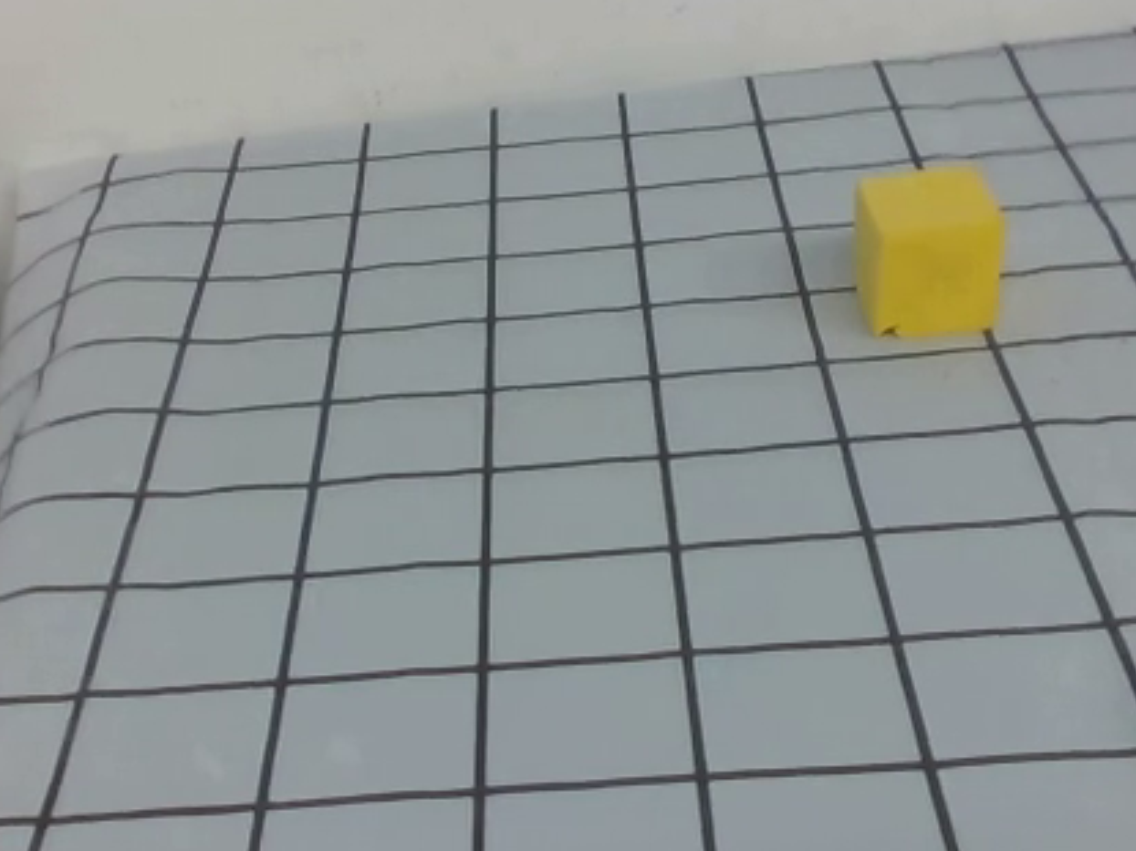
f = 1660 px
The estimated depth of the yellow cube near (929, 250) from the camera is 481 mm.
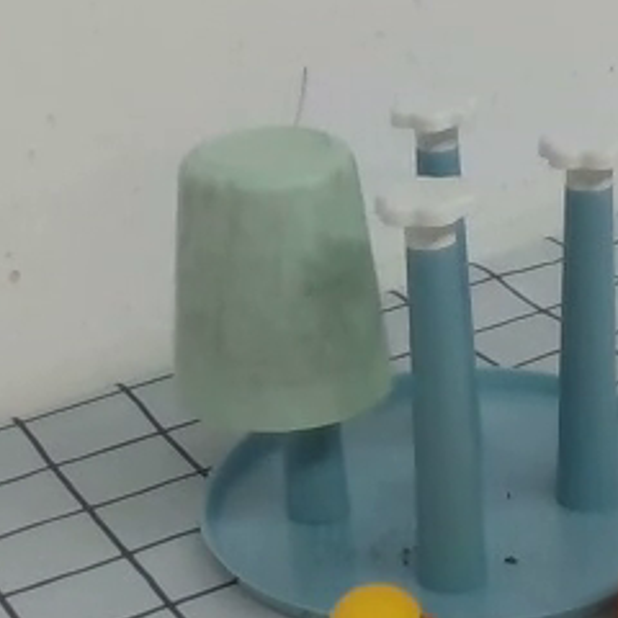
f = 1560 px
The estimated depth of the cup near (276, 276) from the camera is 530 mm.
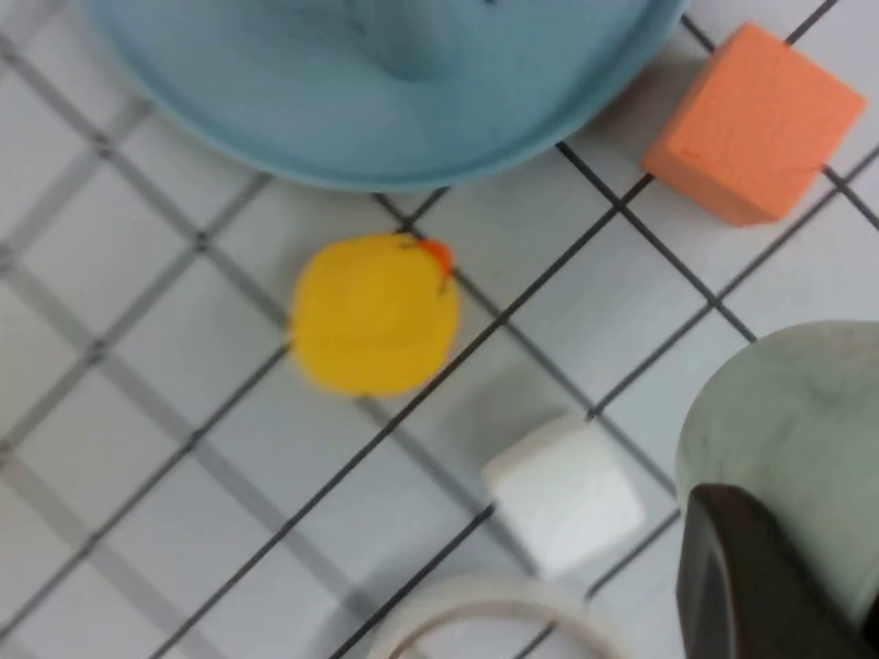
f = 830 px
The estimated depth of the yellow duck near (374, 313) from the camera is 239 mm.
